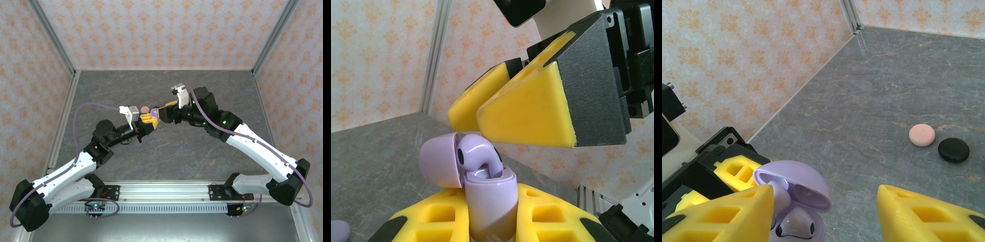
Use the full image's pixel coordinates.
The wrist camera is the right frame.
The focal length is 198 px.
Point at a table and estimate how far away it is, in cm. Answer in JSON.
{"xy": [889, 76], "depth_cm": 55.9}
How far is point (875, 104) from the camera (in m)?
0.522
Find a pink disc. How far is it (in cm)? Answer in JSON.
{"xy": [922, 135], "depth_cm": 40.1}
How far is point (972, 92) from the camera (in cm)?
42.6
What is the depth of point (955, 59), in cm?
49.5
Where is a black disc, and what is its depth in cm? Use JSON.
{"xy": [954, 150], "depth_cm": 35.8}
